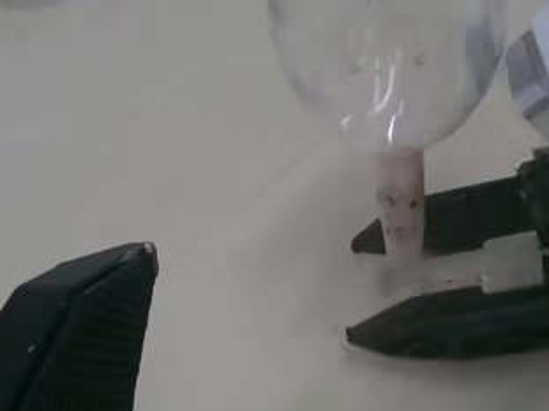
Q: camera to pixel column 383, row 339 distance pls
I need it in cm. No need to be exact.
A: It's about 25 cm away.
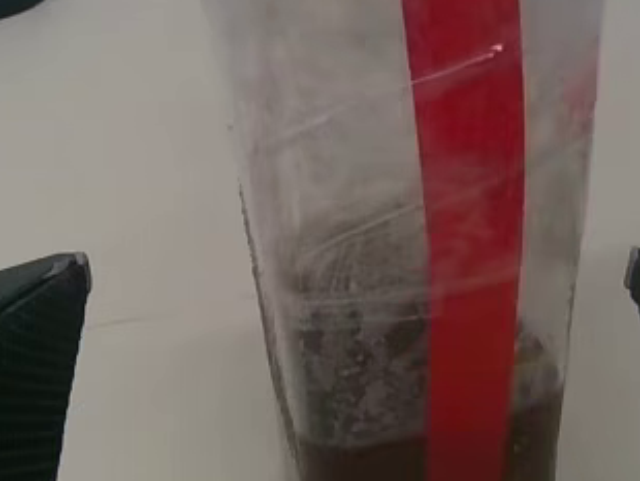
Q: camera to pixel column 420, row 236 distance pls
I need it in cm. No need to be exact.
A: It's about 10 cm away.
